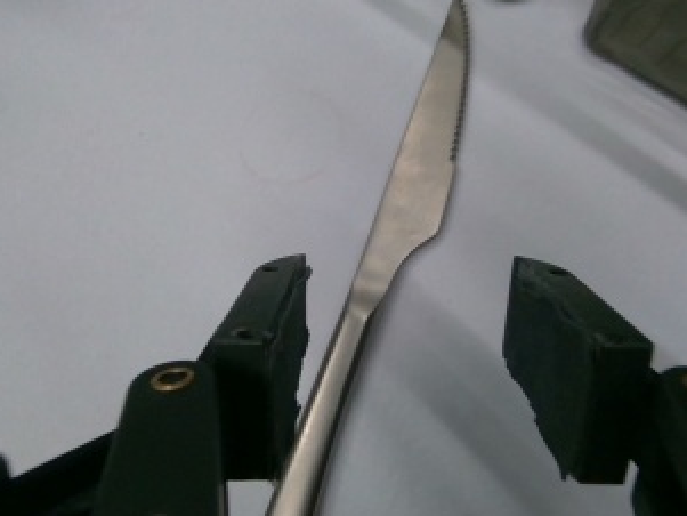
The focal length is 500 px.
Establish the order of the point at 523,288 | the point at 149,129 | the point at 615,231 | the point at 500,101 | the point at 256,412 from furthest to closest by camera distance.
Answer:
the point at 149,129 > the point at 500,101 > the point at 615,231 > the point at 523,288 > the point at 256,412

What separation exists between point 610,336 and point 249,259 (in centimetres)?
12.2

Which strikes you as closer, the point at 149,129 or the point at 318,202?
the point at 318,202

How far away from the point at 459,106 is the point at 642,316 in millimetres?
88

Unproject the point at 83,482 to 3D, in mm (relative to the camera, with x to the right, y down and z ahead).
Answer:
(-33, 29, 64)

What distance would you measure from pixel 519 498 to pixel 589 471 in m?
0.070

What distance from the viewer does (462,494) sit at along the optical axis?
0.135 meters

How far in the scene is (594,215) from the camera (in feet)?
0.499

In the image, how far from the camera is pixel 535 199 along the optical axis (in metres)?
0.157

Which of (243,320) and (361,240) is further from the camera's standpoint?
(361,240)

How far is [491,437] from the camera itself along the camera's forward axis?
13.8 centimetres

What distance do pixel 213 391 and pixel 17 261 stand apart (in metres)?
0.160

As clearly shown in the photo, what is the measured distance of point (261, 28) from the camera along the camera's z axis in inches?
7.84

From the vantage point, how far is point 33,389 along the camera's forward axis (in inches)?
6.64

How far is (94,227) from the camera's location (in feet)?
0.605

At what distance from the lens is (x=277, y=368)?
0.074 meters

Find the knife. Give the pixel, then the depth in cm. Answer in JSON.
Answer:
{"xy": [411, 197], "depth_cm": 16.3}

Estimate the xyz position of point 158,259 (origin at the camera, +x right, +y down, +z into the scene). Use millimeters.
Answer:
(-64, 0, 175)
